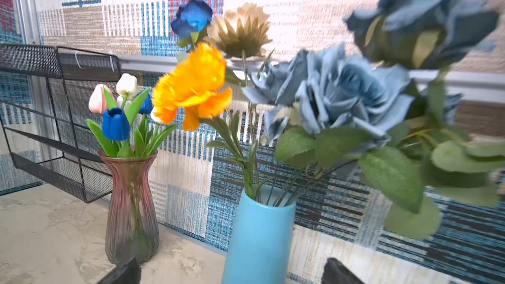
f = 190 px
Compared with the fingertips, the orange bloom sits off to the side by 35 mm left.
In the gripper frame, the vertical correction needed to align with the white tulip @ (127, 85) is 48 mm up.
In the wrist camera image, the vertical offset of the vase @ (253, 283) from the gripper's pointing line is 155 mm down.
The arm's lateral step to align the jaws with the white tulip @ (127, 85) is 186 mm left.
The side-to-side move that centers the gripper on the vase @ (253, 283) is 32 mm right.
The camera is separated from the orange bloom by 163 mm.
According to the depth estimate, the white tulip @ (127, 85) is 352 mm from the camera.
